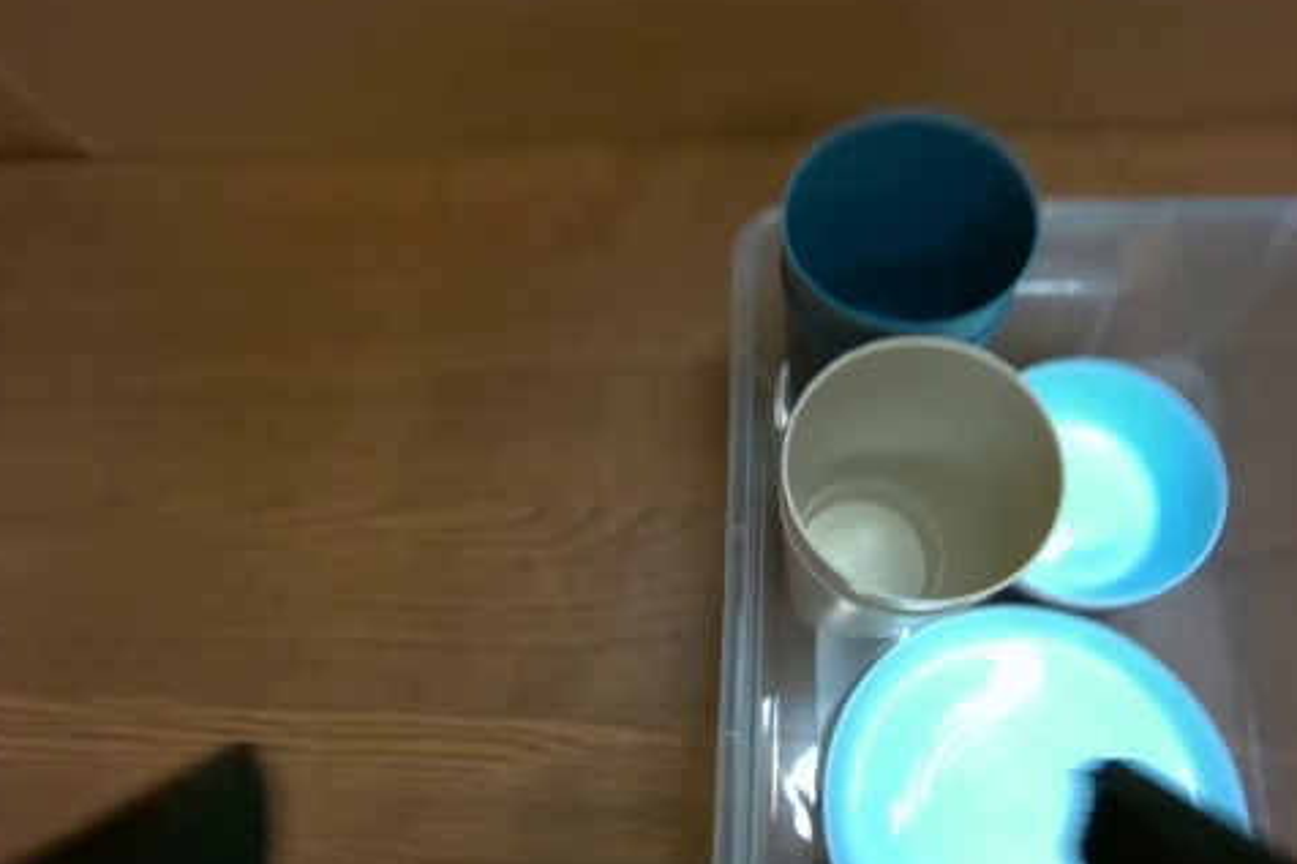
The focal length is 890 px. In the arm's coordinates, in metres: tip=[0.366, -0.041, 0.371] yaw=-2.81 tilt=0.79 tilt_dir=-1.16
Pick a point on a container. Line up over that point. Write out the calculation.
Container: at (1241, 295)
Spot straight below the gripper: (728, 787)
Offset right in the picture ≈ 0.250 m
Offset up in the picture ≈ 0.229 m
Picture right, in the arm's axes = (cos(yaw), sin(yaw)) = (cos(-2.81), sin(-2.81)) = (-0.946, -0.326)
Picture up, in the arm's axes = (-sin(yaw), cos(yaw)) = (0.326, -0.946)
Move = offset right × picture right + offset up × picture up = 0.250 × (-0.946, -0.326) + 0.229 × (0.326, -0.946) = (-0.162, -0.298) m
Goal = tip + move = (0.366, -0.041) + (-0.162, -0.298) = (0.204, -0.339) m
Length of the move = √((-0.162)² + (-0.298)²) = 0.339 m
Lined up before moving (within 0.02 m)? 0.339 ≥ 0.02, so no
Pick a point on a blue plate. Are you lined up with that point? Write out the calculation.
Blue plate: at (1145, 464)
Spot straight below the gripper: (728, 787)
Offset right in the picture ≈ 0.211 m
Offset up in the picture ≈ 0.158 m
Picture right, in the arm's axes = (cos(yaw), sin(yaw)) = (cos(-2.81), sin(-2.81)) = (-0.946, -0.326)
Picture up, in the arm's axes = (-sin(yaw), cos(yaw)) = (0.326, -0.946)
Move = offset right × picture right + offset up × picture up = 0.211 × (-0.946, -0.326) + 0.158 × (0.326, -0.946) = (-0.148, -0.218) m
Goal = tip + move = (0.366, -0.041) + (-0.148, -0.218) = (0.218, -0.259) m
Length of the move = √((-0.148)² + (-0.218)²) = 0.263 m
Lined up (within 0.02 m)? 0.263 ≥ 0.02, so no
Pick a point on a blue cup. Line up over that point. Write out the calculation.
Blue cup: at (908, 197)
Spot straight below the gripper: (728, 787)
Offset right in the picture ≈ 0.074 m
Offset up in the picture ≈ 0.223 m
Picture right, in the arm's axes = (cos(yaw), sin(yaw)) = (cos(-2.81), sin(-2.81)) = (-0.946, -0.326)
Picture up, in the arm's axes = (-sin(yaw), cos(yaw)) = (0.326, -0.946)
Move = offset right × picture right + offset up × picture up = 0.074 × (-0.946, -0.326) + 0.223 × (0.326, -0.946) = (0.003, -0.235) m
Goal = tip + move = (0.366, -0.041) + (0.003, -0.235) = (0.369, -0.276) m
Length of the move = √(0.003² + (-0.235)²) = 0.235 m
Lined up before moving (within 0.02 m)? 0.235 ≥ 0.02, so no
